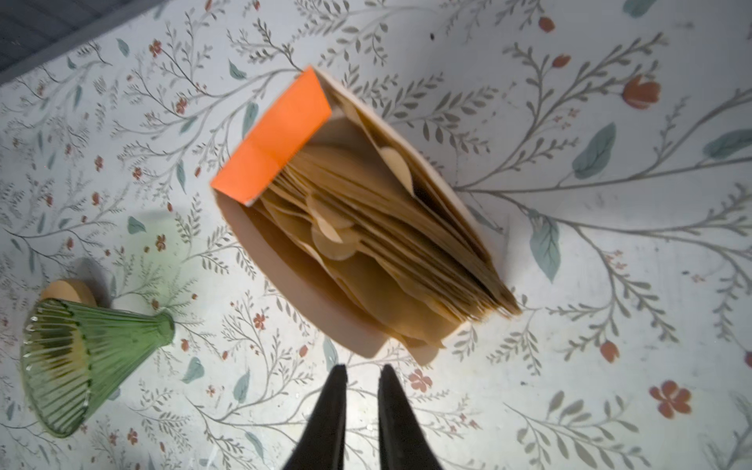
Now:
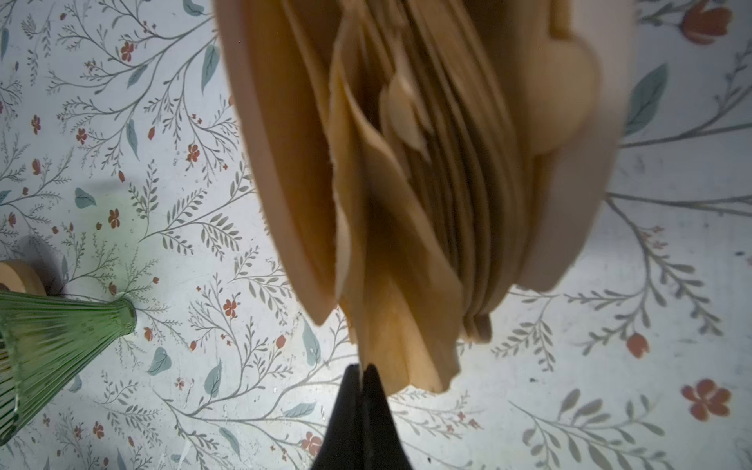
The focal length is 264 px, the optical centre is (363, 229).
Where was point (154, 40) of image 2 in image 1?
[204, 98]
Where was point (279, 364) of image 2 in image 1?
[301, 372]
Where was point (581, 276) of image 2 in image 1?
[558, 292]
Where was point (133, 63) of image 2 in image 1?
[185, 115]
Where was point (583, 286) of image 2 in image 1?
[561, 301]
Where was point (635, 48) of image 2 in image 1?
[589, 111]
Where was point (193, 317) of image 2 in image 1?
[226, 329]
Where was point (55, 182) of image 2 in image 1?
[110, 211]
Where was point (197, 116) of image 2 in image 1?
hidden
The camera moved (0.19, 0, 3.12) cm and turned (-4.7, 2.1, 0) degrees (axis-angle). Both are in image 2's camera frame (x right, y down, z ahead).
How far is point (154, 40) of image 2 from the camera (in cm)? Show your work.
In image 1: (204, 98)
Lens distortion: small, but non-square pixels can throw off triangulation
Estimated depth ≈ 20.8 cm
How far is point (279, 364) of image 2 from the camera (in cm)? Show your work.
In image 1: (301, 372)
Lens distortion: small, but non-square pixels can throw off triangulation
Estimated depth ≈ 18.8 cm
